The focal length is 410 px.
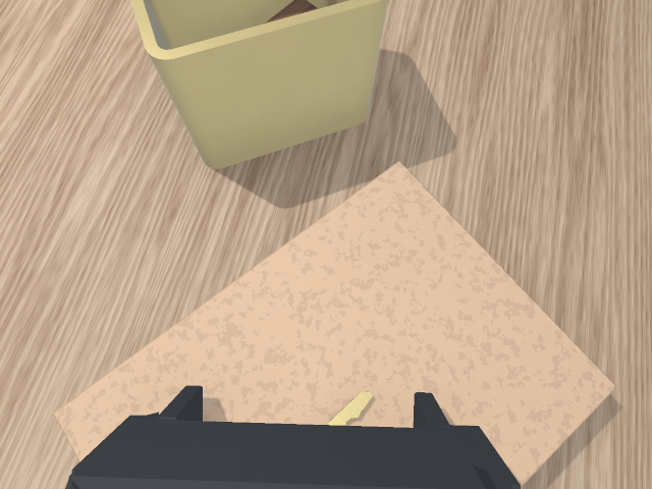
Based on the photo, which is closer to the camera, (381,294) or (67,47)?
(381,294)

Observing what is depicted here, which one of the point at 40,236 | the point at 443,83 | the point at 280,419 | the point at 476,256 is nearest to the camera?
the point at 280,419

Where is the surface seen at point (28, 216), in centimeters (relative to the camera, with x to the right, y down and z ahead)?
(-16.3, -1.5, 22.5)

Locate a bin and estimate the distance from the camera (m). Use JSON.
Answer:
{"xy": [263, 69], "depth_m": 0.179}

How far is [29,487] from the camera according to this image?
183 mm

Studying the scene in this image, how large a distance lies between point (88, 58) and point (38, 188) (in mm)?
92

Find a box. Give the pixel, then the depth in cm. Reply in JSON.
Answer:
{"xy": [365, 329], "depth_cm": 18.6}

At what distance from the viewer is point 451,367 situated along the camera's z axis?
0.18 meters

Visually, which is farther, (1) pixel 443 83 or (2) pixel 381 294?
(1) pixel 443 83

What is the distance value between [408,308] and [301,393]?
61 millimetres

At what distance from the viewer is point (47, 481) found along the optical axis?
0.602 feet

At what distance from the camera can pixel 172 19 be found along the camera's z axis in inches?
8.44

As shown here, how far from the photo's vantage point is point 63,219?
0.22m

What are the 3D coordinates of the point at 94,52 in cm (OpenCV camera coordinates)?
(-14.8, -12.3, 26.2)

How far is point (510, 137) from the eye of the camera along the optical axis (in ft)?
0.81

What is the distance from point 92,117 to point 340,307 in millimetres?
189

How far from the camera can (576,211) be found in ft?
0.76

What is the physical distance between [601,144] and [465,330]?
15.4 cm

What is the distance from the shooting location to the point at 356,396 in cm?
17.3
